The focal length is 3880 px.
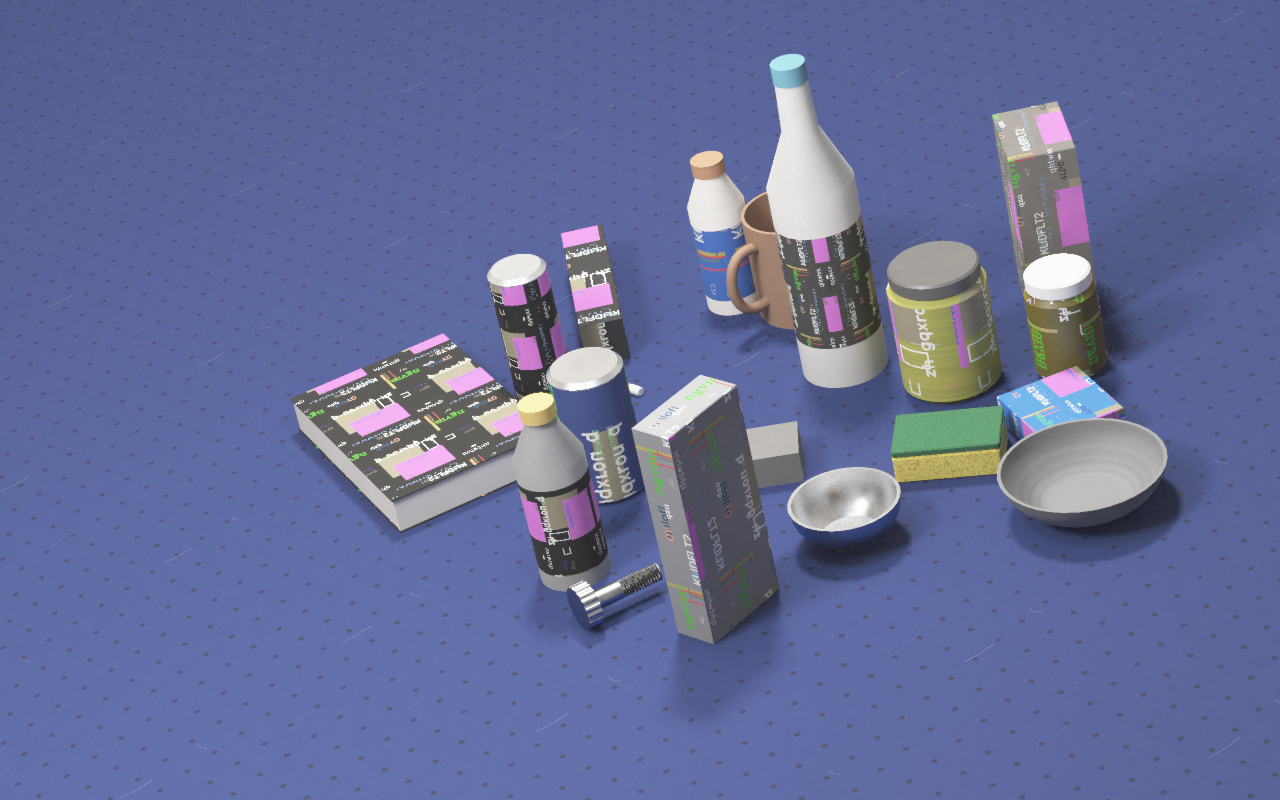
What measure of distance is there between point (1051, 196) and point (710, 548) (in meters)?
0.50

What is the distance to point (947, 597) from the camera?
3.08m

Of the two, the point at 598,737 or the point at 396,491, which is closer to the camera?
the point at 598,737

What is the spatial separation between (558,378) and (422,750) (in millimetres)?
373

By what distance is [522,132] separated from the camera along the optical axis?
12.898ft

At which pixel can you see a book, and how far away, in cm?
(416,431), 339.8 cm

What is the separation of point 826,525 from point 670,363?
0.34 meters

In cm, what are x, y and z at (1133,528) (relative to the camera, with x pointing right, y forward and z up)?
(39.6, 311.6, -10.3)

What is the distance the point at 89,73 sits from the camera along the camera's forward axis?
167.66 inches

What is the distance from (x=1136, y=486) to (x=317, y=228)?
3.354 ft

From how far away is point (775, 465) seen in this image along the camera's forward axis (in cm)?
326.3

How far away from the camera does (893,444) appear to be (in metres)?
3.23

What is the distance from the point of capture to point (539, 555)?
3.19m

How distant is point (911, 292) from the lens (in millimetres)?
3278

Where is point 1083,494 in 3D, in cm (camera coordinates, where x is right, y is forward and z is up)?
(36.2, 316.4, -7.7)

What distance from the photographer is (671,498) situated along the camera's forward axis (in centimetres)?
302.7

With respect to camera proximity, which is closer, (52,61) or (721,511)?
(721,511)

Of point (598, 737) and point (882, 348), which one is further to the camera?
point (882, 348)

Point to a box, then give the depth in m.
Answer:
[1041,185], 3.326 m
